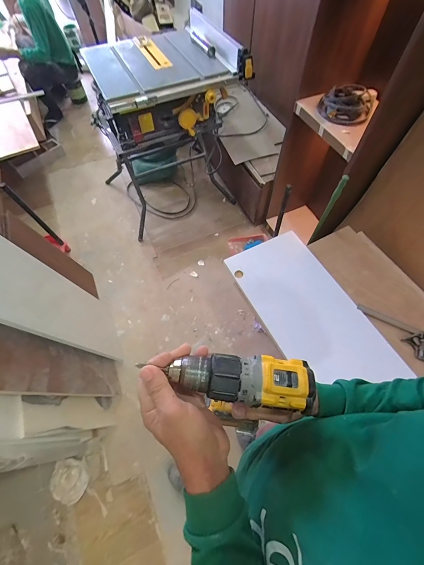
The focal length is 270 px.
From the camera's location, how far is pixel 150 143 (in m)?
1.482

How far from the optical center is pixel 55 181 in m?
2.204

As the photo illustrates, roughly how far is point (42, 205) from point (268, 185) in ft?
5.733

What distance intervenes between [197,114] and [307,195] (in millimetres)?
806

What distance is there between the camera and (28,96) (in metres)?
2.081

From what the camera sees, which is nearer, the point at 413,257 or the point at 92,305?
the point at 413,257

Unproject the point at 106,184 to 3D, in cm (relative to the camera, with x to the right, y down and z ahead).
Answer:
(-81.0, -75.0, 203.9)

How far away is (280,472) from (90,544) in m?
1.301

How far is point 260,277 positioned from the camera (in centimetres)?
106.5

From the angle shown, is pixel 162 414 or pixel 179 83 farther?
pixel 179 83

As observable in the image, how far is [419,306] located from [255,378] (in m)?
1.024

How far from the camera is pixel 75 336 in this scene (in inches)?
44.05

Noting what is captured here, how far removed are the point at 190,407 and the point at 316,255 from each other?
37.53 inches

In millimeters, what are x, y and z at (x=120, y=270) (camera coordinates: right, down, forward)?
(-603, -76, 1744)

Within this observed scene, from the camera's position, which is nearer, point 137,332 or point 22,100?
point 137,332

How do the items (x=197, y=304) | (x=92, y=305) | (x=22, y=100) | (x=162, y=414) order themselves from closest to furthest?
(x=162, y=414)
(x=92, y=305)
(x=197, y=304)
(x=22, y=100)

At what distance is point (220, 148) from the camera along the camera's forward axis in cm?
177.2

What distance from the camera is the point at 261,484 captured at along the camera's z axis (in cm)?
33.8

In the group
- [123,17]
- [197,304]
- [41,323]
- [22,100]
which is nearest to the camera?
[41,323]

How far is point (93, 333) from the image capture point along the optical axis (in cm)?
128.1

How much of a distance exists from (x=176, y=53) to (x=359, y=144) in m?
1.062

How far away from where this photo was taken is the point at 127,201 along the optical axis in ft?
6.694

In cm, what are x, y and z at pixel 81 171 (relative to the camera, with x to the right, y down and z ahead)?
(-109.0, -92.3, 221.0)
